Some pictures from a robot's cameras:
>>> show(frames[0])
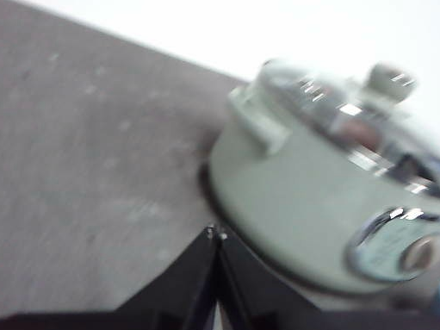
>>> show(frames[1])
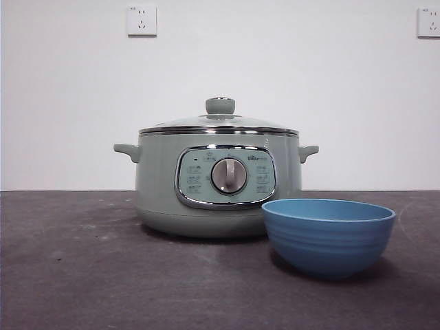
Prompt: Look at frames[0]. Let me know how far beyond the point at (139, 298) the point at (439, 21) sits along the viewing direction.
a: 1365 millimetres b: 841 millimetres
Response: b: 841 millimetres

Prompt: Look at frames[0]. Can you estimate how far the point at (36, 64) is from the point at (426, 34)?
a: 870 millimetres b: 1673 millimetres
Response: a: 870 millimetres

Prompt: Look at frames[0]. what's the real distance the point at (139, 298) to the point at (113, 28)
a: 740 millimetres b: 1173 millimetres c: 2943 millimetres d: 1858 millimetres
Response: a: 740 millimetres

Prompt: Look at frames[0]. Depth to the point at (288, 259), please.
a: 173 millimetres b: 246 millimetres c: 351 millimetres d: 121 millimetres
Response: c: 351 millimetres

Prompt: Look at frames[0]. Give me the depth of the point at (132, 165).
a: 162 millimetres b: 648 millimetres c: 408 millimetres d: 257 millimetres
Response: c: 408 millimetres

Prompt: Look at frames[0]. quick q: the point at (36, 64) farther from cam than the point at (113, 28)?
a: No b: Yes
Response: a: No

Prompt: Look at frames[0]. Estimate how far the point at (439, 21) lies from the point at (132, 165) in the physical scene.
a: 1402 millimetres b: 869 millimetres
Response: b: 869 millimetres

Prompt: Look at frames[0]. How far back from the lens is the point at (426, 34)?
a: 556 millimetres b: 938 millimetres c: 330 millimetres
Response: b: 938 millimetres

